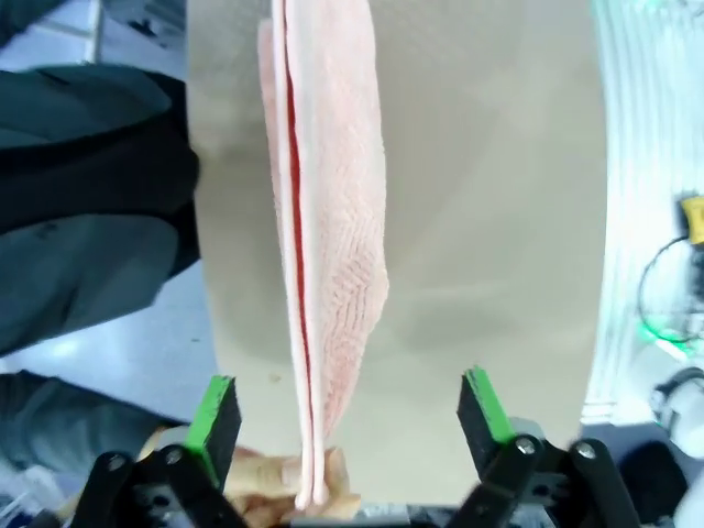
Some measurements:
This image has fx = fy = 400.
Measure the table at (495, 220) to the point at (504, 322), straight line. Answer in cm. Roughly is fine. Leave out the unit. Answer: 14
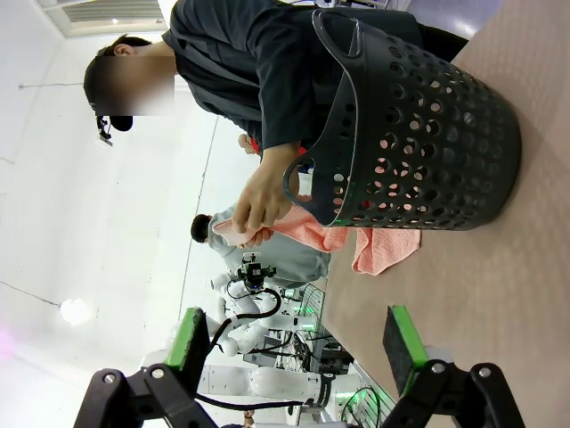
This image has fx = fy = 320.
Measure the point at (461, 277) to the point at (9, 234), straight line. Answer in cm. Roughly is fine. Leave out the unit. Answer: 546
